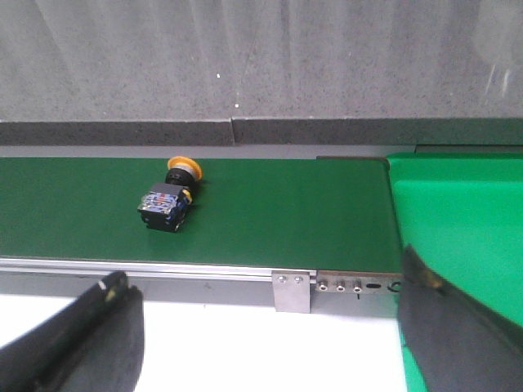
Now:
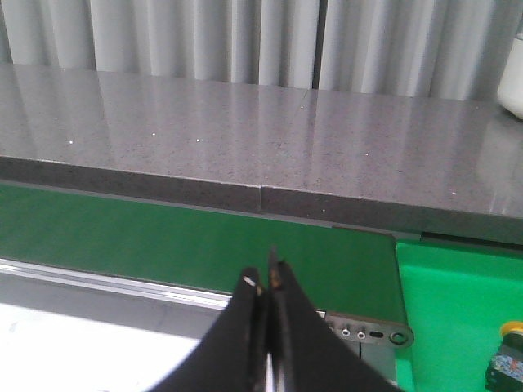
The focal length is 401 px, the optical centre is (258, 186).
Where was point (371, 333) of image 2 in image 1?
[368, 285]
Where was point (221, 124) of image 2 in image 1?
[178, 36]
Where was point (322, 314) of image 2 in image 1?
[313, 272]
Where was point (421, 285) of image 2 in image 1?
[417, 203]
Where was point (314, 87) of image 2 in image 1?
out of view
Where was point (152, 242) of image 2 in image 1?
[117, 208]
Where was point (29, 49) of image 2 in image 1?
out of view
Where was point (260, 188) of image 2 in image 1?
[230, 121]
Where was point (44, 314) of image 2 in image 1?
[20, 298]
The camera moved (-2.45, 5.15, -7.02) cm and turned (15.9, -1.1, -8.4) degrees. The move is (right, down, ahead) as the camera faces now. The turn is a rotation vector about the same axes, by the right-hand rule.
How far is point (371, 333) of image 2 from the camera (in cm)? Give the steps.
Same point in image 1: (368, 285)
Lens distortion: small
With the camera's turn undone = (368, 285) rotated by (-15.9, 1.1, 8.4) degrees = (364, 435)
Disparity in y = 435 - 333 = 102 px
Pixels from centre = 435 - 186 = 249 px
Depth = (focal length · move down - pixels from centre · move ahead) / disparity = (401 · 5.15 - 249 · (-7.02)) / 102 = (2065.15 - (-1747.98)) / 102 = 3813.13 / 102 = 37.4 cm
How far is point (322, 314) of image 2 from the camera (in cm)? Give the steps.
Same point in image 1: (313, 272)
Lens distortion: small
With the camera's turn undone = (313, 272) rotated by (-15.9, 1.1, 8.4) degrees = (304, 408)
Disparity in y = 408 - 314 = 94 px
Pixels from centre = 408 - 186 = 222 px
Depth = (focal length · move down - pixels from centre · move ahead) / disparity = (401 · 5.15 - 222 · (-7.02)) / 94 = (2065.15 - (-1558.44)) / 94 = 3623.59 / 94 = 38.5 cm
